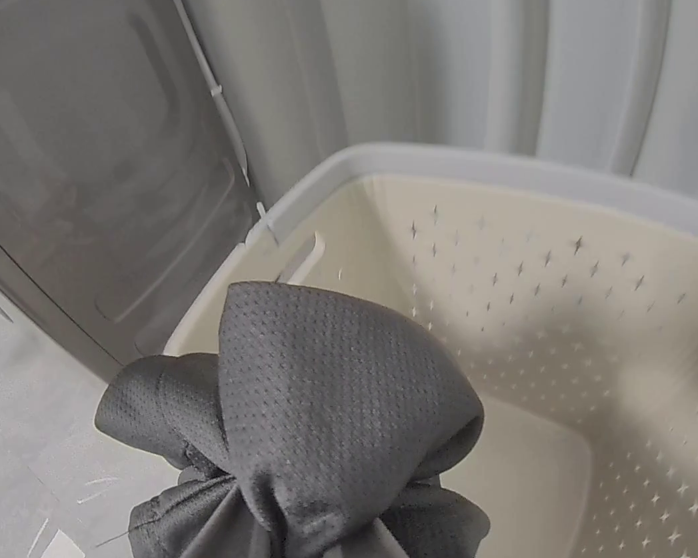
### Is distance camera to the surface at (x=161, y=61) smaller than 30 inches?
Yes

### In the actual world, the basket at (x=578, y=199) is how far from the garment at (x=326, y=399) in inches?
10.4 inches

### Find the depth of the basket at (x=578, y=199). (in inches)
9.5 inches

